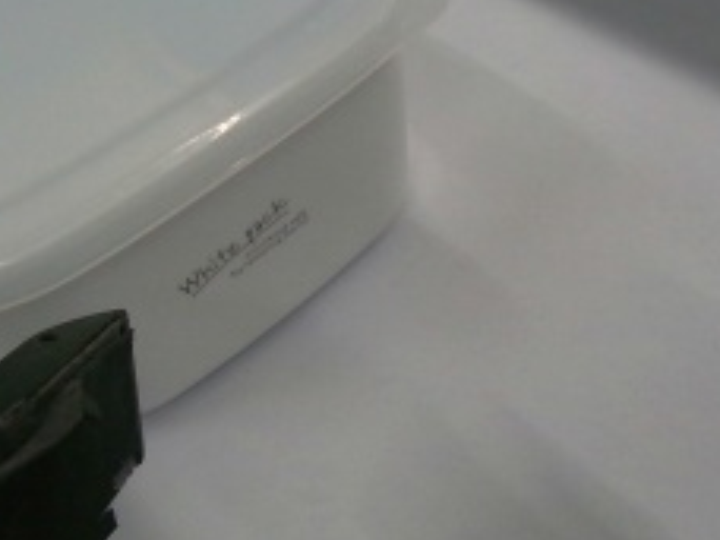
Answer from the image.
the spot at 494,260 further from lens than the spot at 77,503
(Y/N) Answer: Y
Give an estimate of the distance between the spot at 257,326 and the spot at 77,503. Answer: 0.084 m
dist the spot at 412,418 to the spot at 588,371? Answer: 0.040 m
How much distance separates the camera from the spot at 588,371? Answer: 0.148 m
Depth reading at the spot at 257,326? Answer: 0.157 m
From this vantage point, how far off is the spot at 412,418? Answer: 0.147 m
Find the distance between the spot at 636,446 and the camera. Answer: 0.137 m
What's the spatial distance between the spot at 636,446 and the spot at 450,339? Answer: 0.046 m
